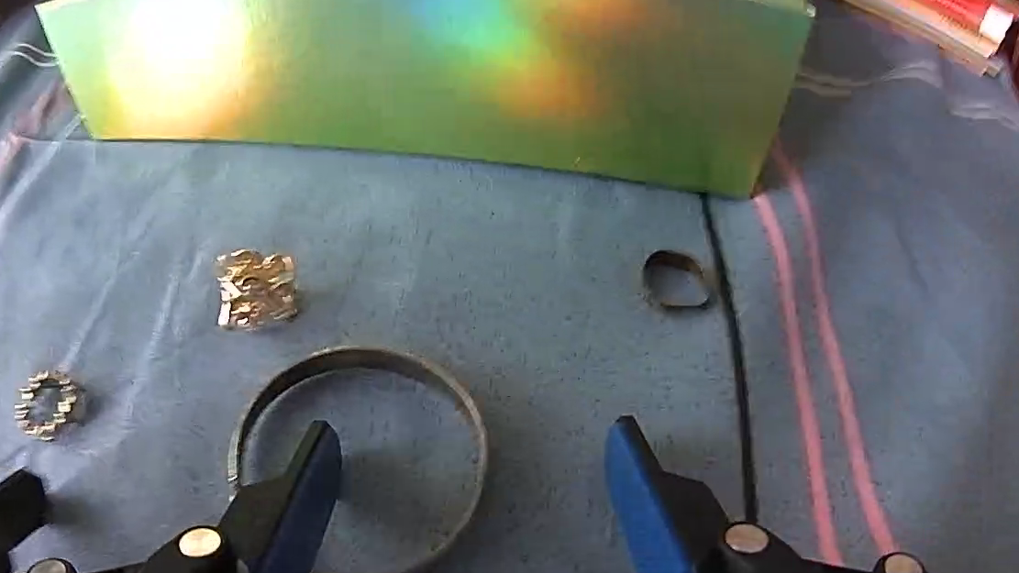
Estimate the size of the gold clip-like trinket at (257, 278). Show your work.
True size ≈ 2.0 cm
Edges: (256, 251), (259, 328)
Size in the image = √((259 - 256)² + (328 - 251)²) = 77 px
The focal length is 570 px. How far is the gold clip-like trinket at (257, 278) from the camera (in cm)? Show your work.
Depth = focal length × true size / size in the image = 570 × 2.0 / 77 = 14.8 cm
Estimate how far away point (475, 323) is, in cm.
14.8
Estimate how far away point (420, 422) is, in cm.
13.0
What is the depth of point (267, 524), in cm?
7.7
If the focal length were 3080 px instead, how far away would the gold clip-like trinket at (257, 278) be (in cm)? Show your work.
Depth = focal length × true size / size in the image = 3080 × 2.0 / 77 = 80.0 cm
